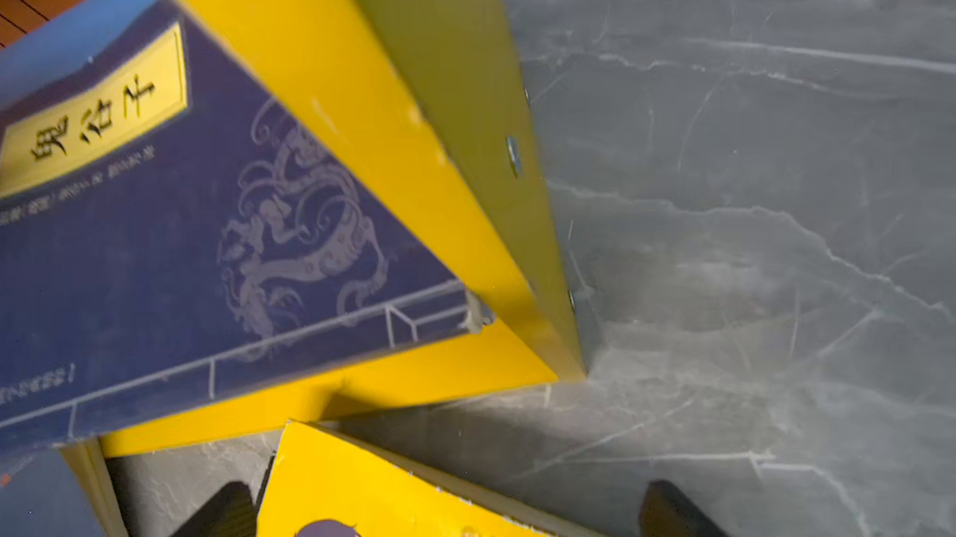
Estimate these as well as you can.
If I flick the top navy book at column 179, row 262 sideways toward whichever left-or-right border of the image is closest, does it go left or right?

left

In a list sorted by decreasing x-coordinate, would an object exactly at the image centre come after or before the top navy book?

before

